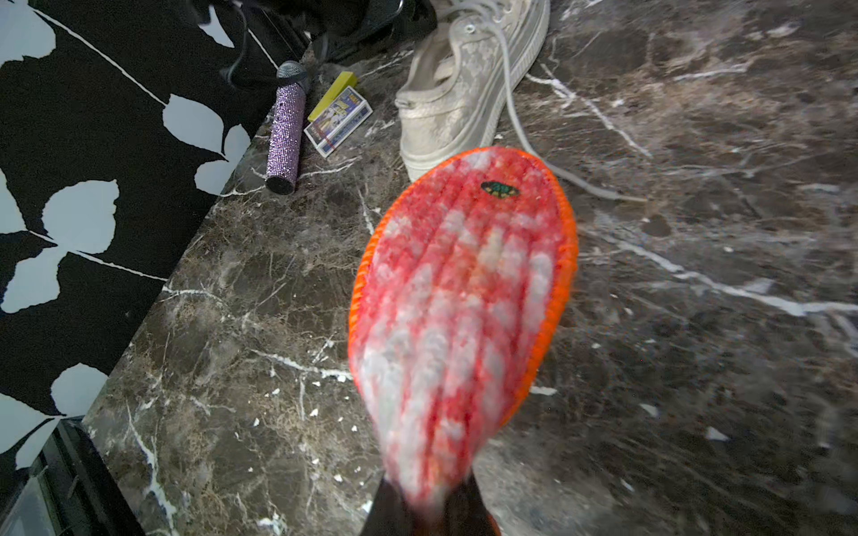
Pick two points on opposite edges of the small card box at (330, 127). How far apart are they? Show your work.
Physical size ~ 8.8 cm
Edges: (313, 145), (362, 96)
Size in the image = sqrt((362 - 313)**2 + (145 - 96)**2) = 69 px
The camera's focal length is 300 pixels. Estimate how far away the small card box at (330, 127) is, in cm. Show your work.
Distance from the camera = focal length * physical size / size in the image = 300 * 8.8 / 69 = 38.3 cm
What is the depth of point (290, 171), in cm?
39.7
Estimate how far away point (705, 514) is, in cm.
14.7
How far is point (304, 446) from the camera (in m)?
0.252
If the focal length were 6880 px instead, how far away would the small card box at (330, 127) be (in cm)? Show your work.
Distance from the camera = focal length * physical size / size in the image = 6880 * 8.8 / 69 = 877.4 cm
